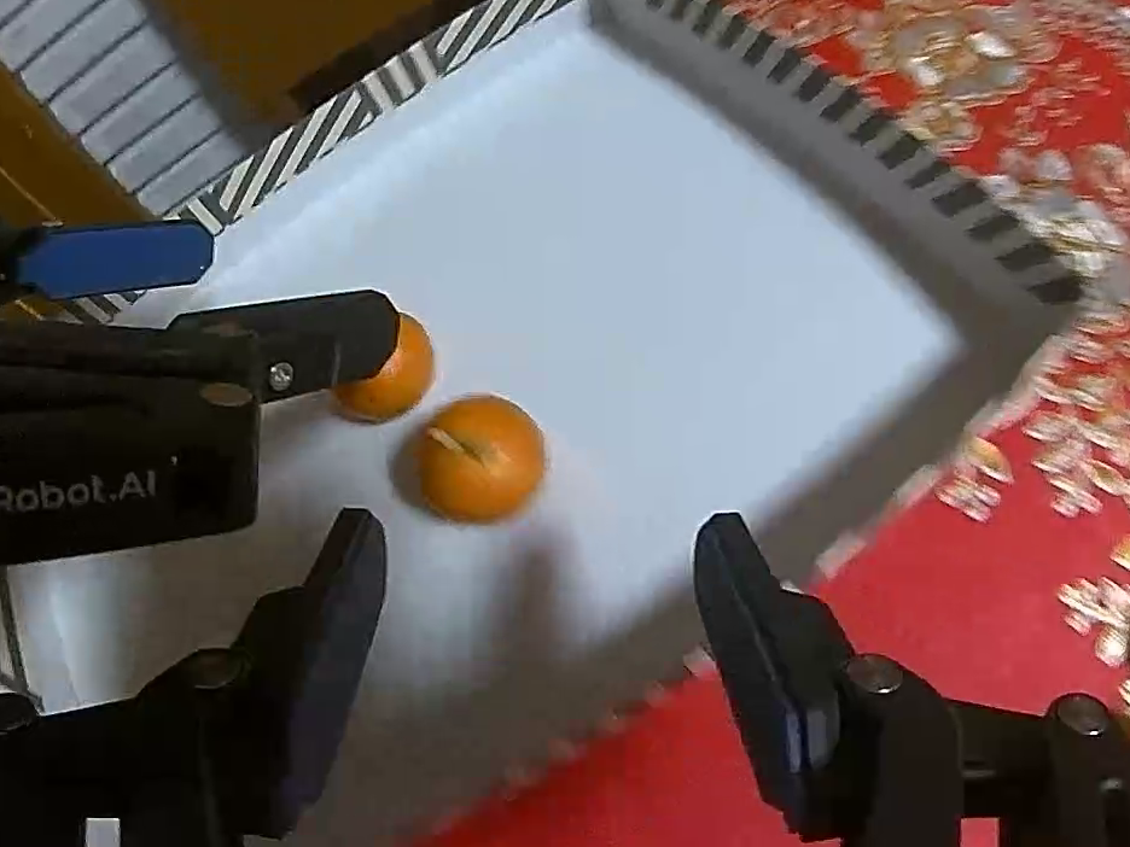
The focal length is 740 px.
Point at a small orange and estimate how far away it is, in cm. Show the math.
Location: (477, 453)
Opposite edges: (418, 467), (545, 450)
Size in the image = sqrt((545 - 418)^2 + (467 - 450)^2) = 128 px
Physical size: about 3.3 cm
Distance = focal length * physical size / size in the image = 740 * 3.3 / 128 = 19.1 cm
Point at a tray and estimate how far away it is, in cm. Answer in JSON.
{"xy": [639, 225], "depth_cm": 23.4}
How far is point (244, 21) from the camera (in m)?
0.532
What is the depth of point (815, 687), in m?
0.071
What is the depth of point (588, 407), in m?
0.208
